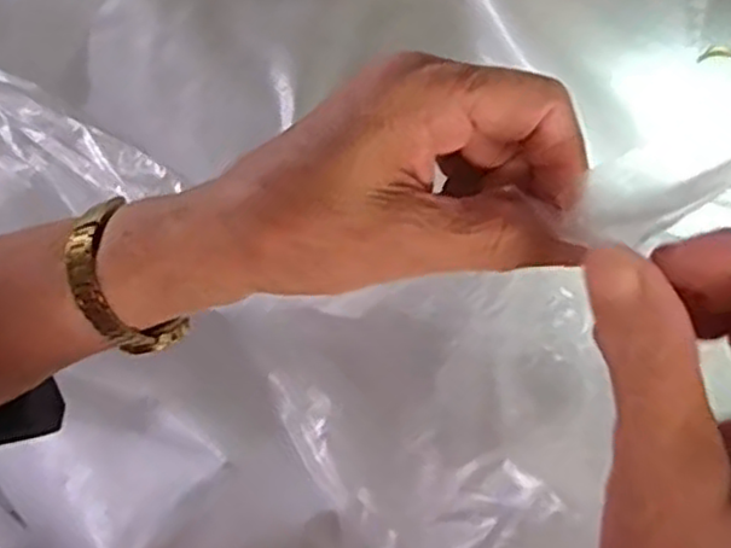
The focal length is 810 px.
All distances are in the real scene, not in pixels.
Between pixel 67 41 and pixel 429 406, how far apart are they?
374mm

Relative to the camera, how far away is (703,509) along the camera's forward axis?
20.0cm

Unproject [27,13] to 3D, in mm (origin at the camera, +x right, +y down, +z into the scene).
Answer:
(-254, -195, 570)

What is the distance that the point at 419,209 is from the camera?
23.2 cm

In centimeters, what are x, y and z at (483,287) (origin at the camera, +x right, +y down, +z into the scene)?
(5.5, 0.5, 40.1)

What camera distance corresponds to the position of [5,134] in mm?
544

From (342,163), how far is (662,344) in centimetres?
9.2

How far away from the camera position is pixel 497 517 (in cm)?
35.7

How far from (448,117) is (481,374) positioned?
0.202 m

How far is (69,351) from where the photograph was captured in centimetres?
28.6

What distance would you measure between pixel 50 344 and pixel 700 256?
20.4cm

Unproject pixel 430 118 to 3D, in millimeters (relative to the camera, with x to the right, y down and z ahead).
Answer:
(18, -43, 226)

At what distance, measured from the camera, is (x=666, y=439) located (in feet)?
0.659

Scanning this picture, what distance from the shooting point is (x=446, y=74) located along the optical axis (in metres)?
0.224

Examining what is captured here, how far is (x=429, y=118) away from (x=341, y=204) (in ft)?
0.112

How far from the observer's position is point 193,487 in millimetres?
411

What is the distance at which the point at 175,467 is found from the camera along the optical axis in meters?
0.422

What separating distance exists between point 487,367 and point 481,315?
0.081ft
